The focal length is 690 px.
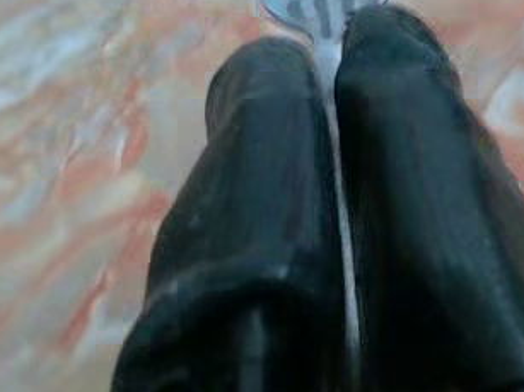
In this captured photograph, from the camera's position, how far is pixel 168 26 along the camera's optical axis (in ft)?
1.18

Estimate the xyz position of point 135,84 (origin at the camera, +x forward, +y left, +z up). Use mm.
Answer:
(322, 58, 52)

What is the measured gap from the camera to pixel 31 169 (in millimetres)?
288

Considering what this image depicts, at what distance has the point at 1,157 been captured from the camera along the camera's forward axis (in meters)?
0.30

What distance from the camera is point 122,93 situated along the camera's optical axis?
318mm

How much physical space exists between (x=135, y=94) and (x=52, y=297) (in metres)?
0.11

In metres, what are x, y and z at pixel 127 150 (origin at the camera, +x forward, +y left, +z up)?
(0.286, 0.054, 0.019)

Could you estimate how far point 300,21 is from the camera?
0.11 m

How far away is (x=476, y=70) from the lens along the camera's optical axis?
285mm

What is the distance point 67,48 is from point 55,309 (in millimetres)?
175

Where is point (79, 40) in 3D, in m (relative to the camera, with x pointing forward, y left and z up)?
(0.365, 0.095, 0.082)

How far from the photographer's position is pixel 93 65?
342 mm

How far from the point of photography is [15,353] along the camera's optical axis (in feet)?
0.73

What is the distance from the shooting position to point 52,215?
265 millimetres
